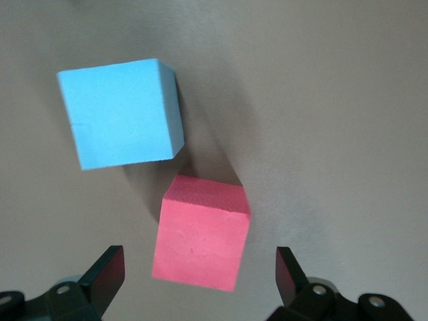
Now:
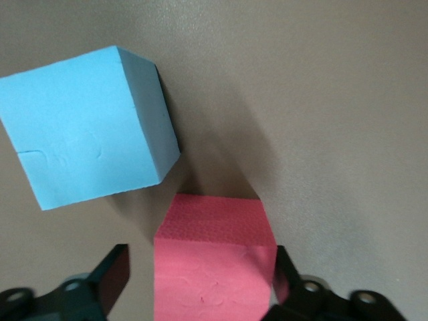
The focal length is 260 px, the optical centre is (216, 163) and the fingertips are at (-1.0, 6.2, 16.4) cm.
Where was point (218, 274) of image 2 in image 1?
[206, 231]
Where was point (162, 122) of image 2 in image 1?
[176, 116]
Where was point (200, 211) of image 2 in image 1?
[196, 188]
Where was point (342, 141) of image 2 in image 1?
[310, 147]
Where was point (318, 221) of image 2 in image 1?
[286, 208]
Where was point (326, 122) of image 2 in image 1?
[300, 131]
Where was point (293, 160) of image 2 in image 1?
[271, 158]
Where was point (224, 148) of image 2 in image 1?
[219, 142]
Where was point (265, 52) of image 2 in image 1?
[259, 73]
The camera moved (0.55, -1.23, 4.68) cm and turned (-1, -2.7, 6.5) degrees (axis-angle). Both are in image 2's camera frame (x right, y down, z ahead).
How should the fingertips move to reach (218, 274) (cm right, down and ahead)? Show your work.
Same point in image 1: (206, 231)
Lens distortion: small
Corrected for the turn = (206, 231) rotated by (1, 2.7, -6.5) degrees = (226, 226)
Disparity in y = 226 - 274 = -48 px
Pixels from centre = 226 - 163 = 63 px
Depth = (focal length * move down - pixels from centre * move ahead) / disparity = (260 * (-1.23) - 63 * 4.68) / (-48) = (-319.8 - 294.84) / (-48) = -614.64 / (-48) = 12.8 cm
Right of the camera = (x - centre x) * depth / focal length = (218 - 216) * 12.8 / 260 = 0.1 cm
Down from the camera = (y - centre y) * depth / focal length = (274 - 163) * 12.8 / 260 = 5.5 cm
From the fingertips = (right, down, depth) - fingertips = (0.1, 5.5, 12.8) - (-1.0, 6.2, 16.4) = (1.1, -0.7, -3.6) cm
If I closed now, would that point be between the fingertips? maybe
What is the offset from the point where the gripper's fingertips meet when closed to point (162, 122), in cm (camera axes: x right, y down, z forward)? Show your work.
Same point in image 1: (176, 116)
Lens distortion: small
Corrected for the turn = (176, 116) rotated by (1, 2.7, -6.5) degrees = (183, 116)
Disparity in x = 183 - 162 = 21 px
Pixels from centre = 183 - 216 = -33 px
Depth = (focal length * move right - pixels from centre * move ahead) / disparity = (260 * 0.55 - (-33) * 4.68) / 21 = (143 - (-154.44)) / 21 = 297.44 / 21 = 14.2 cm
Right of the camera = (x - centre x) * depth / focal length = (162 - 216) * 14.2 / 260 = -2.9 cm
Down from the camera = (y - centre y) * depth / focal length = (122 - 163) * 14.2 / 260 = -2.2 cm
From the fingertips = (right, down, depth) - fingertips = (-2.9, -2.2, 14.2) - (-1.0, 6.2, 16.4) = (-1.9, -8.4, -2.2) cm
If I closed now, would that point be between the fingertips? no
